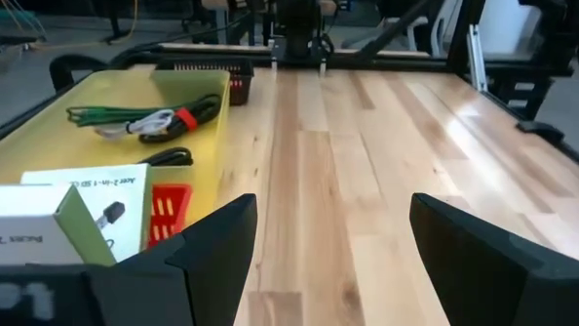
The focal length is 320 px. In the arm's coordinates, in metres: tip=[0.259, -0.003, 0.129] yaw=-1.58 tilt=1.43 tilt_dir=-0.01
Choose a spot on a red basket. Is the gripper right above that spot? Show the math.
Red basket: at (171, 194)
Spot straight below the gripper: below the picture
Gap right in the picture ≈ -0.113 m
Gap up in the picture ≈ 0.110 m
Picture right, in the arm's axes = (cos(yaw), sin(yaw)) = (cos(-1.58), sin(-1.58)) = (-0.009, -1.000)
Picture up, in the arm's axes = (-sin(yaw), cos(yaw)) = (1.000, -0.009)
Move = gap right × picture right + gap up × picture up = -0.113 × (-0.009, -1.000) + 0.110 × (1.000, -0.009) = (0.111, 0.112) m
Target = tip + move = (0.259, -0.003) + (0.111, 0.112) = (0.370, 0.109) m
Distance to move = √(0.111² + 0.112²) = 0.158 m
Lined up (within 0.02 m)? 0.158 ≥ 0.02, so no
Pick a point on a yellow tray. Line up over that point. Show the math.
Yellow tray: at (49, 144)
Spot straight below the gripper: below the picture
Gap right in the picture ≈ -0.280 m
Gap up in the picture ≈ 0.203 m
Picture right, in the arm's axes = (cos(yaw), sin(yaw)) = (cos(-1.58), sin(-1.58)) = (-0.009, -1.000)
Picture up, in the arm's axes = (-sin(yaw), cos(yaw)) = (1.000, -0.009)
Move = gap right × picture right + gap up × picture up = -0.280 × (-0.009, -1.000) + 0.203 × (1.000, -0.009) = (0.206, 0.278) m
Target = tip + move = (0.259, -0.003) + (0.206, 0.278) = (0.465, 0.275) m
Distance to move = √(0.206² + 0.278²) = 0.346 m
Lined up to begin with (within 0.02 m)? 0.346 ≥ 0.02, so no
